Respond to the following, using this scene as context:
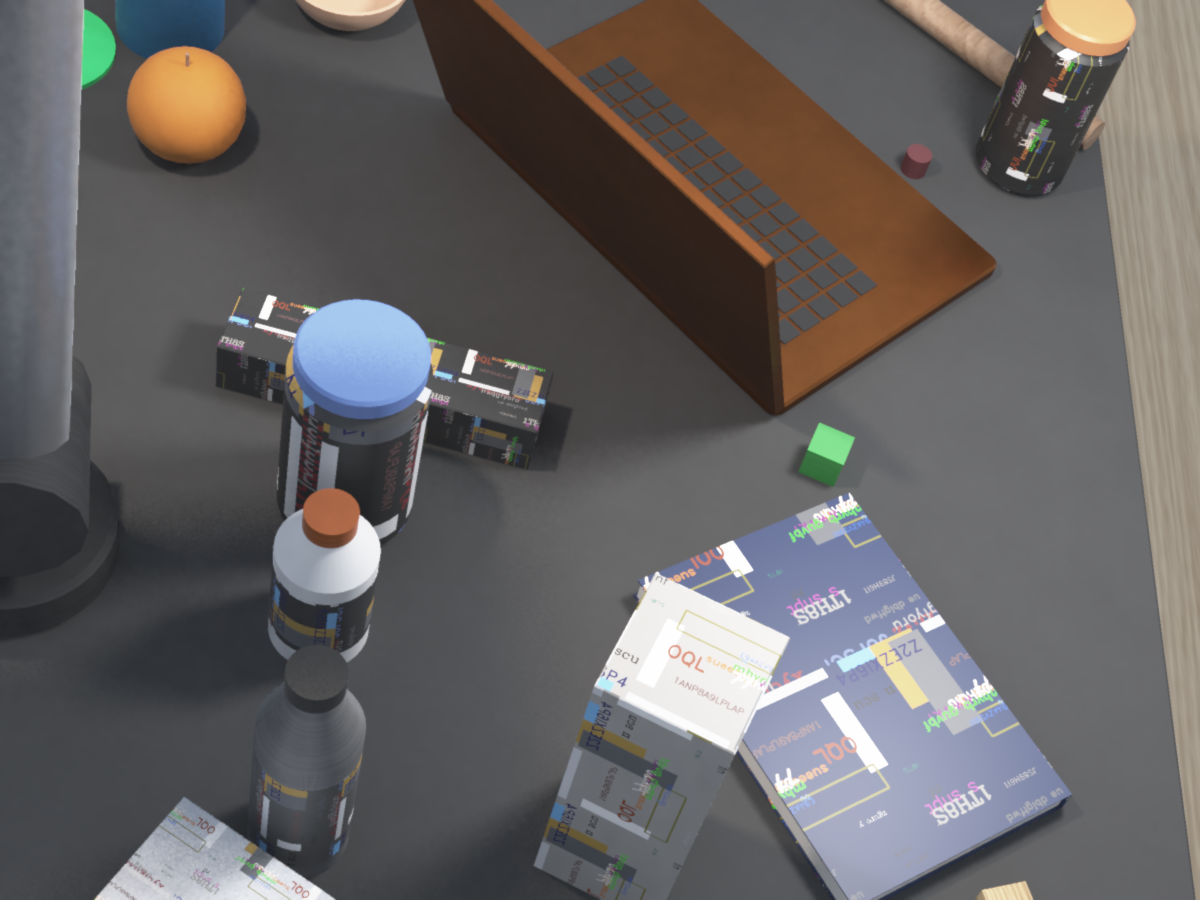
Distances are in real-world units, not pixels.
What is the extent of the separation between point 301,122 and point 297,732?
1.863ft

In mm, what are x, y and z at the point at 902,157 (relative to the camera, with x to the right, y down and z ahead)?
(221, -214, 1489)

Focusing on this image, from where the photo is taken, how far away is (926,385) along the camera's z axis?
1362 mm

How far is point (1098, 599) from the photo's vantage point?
128.1 cm

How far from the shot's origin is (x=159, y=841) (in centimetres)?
102.1

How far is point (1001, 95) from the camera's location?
1.449 m

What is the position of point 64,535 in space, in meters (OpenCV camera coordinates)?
(-0.284, 0.045, 1.079)

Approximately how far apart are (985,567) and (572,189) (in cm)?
36.0

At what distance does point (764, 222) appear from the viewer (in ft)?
4.618

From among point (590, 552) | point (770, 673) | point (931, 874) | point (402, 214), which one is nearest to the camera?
point (770, 673)

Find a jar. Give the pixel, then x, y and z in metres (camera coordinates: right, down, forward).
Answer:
(355,411), at (-0.132, -0.021, 1.095)

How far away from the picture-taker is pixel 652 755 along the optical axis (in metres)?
0.973

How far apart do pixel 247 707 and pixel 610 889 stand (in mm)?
227

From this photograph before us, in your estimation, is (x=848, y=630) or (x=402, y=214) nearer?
(x=848, y=630)

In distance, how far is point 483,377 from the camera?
49.24 inches

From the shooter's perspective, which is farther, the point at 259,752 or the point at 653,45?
the point at 653,45

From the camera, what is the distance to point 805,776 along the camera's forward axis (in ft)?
3.775

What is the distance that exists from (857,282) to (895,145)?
15.8 cm
